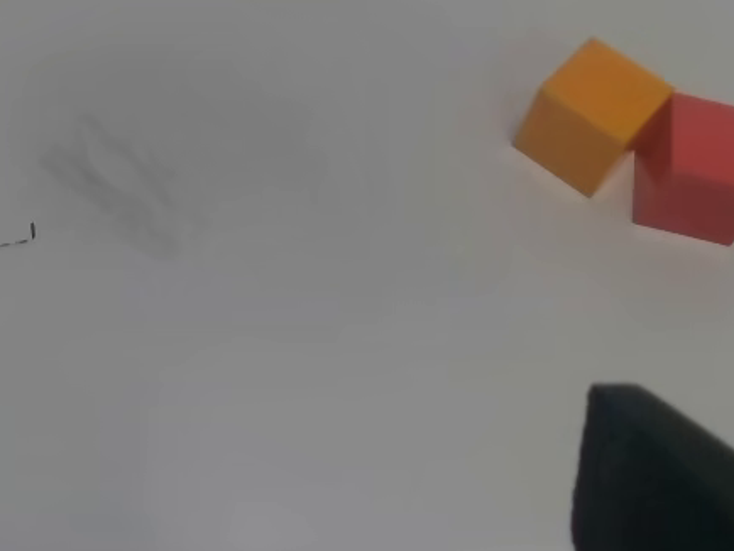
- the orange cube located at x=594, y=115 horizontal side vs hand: right
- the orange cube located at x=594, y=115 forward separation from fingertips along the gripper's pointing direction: 10.1 inches
